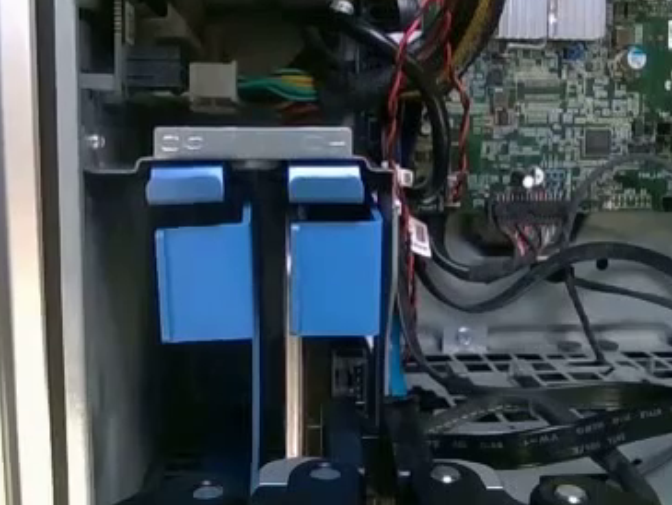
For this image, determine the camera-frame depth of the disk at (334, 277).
16.6 cm
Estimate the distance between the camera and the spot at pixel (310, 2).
26.8 cm
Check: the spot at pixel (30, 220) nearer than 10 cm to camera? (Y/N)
N
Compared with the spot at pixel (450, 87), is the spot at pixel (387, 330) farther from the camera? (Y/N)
N
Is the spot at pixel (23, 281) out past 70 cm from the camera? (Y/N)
N
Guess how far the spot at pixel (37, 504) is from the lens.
32.6 cm
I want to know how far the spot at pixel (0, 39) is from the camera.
29.8 cm
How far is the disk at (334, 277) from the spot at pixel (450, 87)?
10.5 cm
